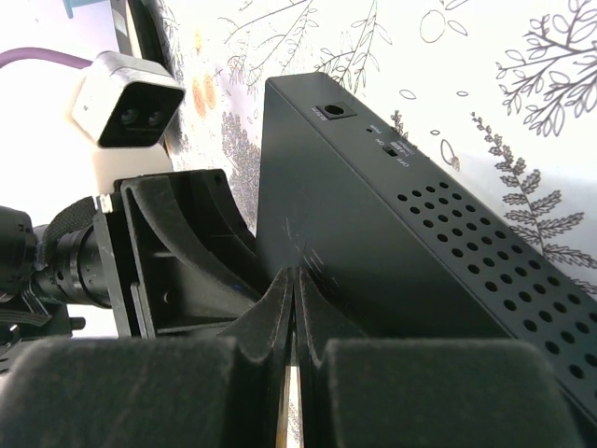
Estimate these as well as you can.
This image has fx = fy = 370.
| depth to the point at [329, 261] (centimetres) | 12.5 |
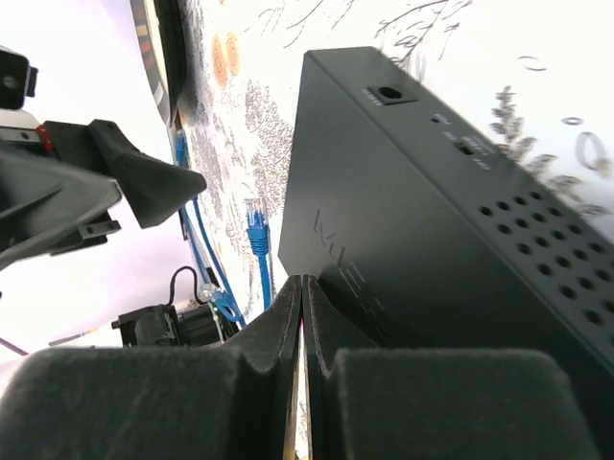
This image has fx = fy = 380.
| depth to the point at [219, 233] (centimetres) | 45.5 |
